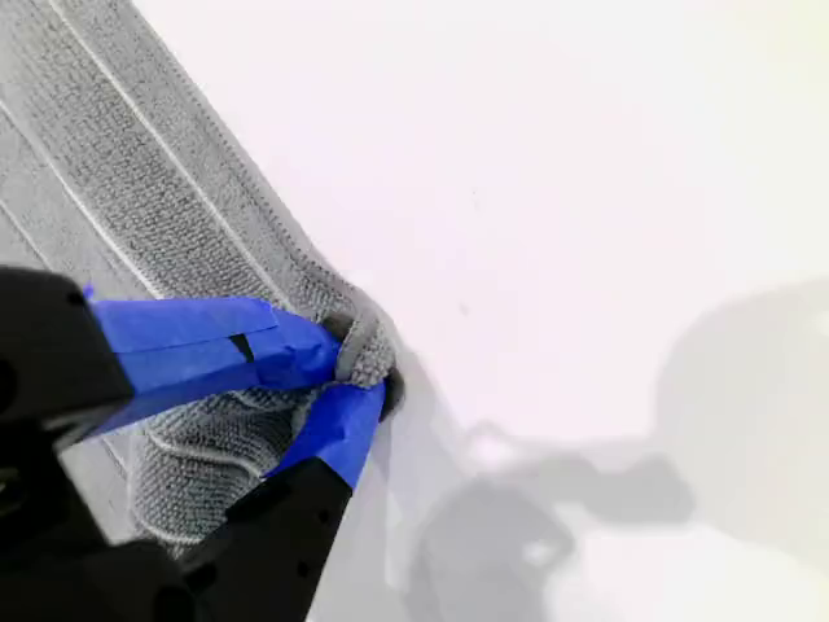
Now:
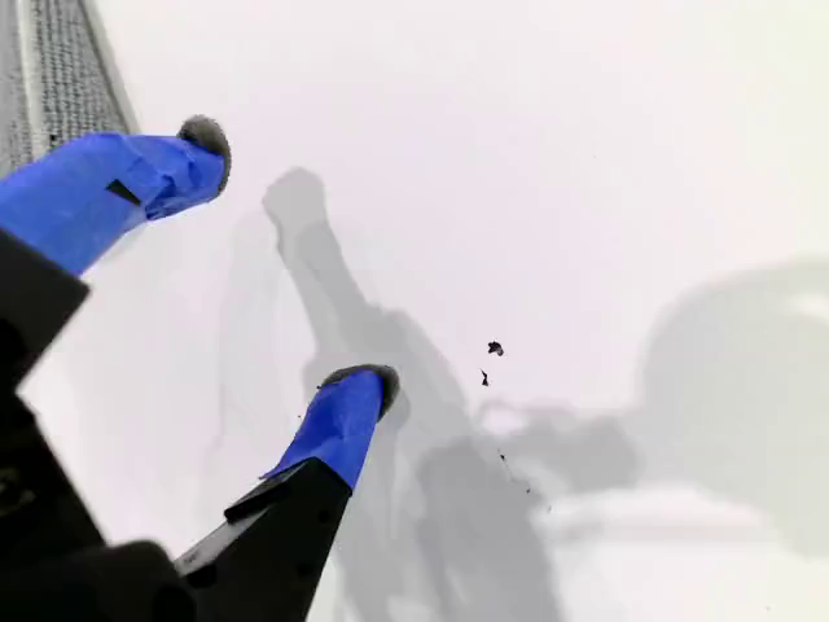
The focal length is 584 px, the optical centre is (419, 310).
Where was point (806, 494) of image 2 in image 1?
out of view
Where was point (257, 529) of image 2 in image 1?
on the gripper
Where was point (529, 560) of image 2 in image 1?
out of view
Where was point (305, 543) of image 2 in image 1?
on the gripper
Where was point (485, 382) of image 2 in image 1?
out of view
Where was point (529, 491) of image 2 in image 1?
out of view
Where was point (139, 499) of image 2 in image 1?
out of view
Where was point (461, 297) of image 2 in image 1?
out of view
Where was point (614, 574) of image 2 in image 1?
out of view
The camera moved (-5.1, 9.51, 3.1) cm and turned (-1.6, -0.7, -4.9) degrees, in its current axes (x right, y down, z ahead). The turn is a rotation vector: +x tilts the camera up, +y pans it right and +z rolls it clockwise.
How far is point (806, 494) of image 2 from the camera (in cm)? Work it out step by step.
Match in image 1: out of view, so can't triangulate
Depth ≈ 12.1 cm
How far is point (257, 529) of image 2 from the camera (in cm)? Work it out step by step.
Match in image 1: it moves with the camera, so can't triangulate
Depth ≈ 8.5 cm
